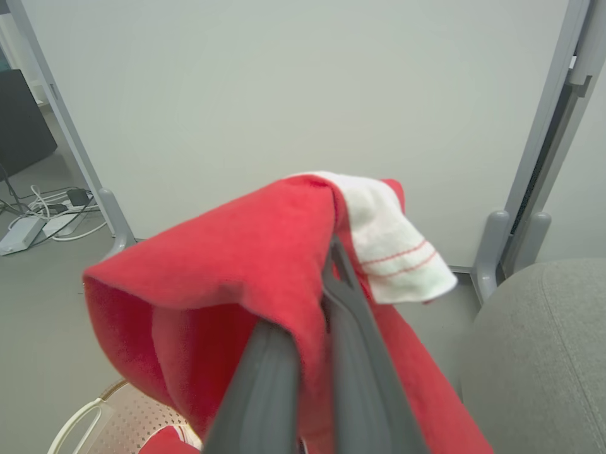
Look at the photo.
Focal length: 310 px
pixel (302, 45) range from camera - 52 cm
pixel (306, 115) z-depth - 59 cm
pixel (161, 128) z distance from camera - 68 cm
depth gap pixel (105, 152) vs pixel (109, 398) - 29 cm
